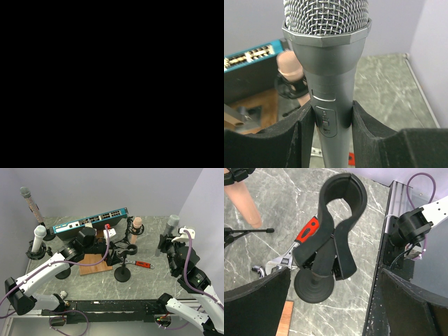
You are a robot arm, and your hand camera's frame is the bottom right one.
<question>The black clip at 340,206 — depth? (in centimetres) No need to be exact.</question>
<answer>54 cm</answer>
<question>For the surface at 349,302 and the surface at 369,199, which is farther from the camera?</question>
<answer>the surface at 369,199</answer>
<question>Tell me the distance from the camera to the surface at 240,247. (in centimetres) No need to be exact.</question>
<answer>43 cm</answer>
